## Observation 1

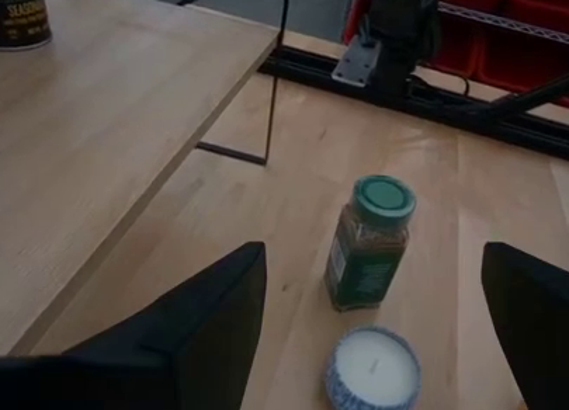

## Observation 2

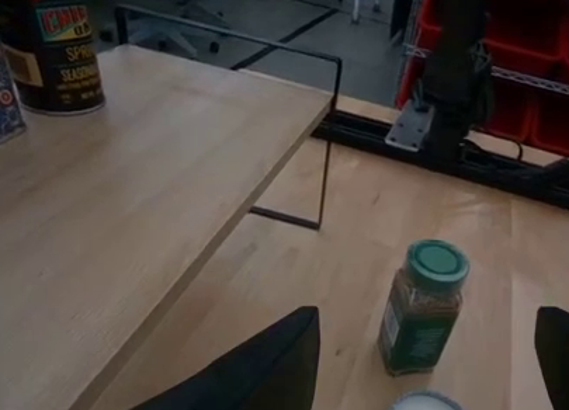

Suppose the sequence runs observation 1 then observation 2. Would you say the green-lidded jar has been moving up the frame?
no
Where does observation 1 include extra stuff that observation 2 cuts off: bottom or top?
bottom
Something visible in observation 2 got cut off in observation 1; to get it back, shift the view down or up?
up
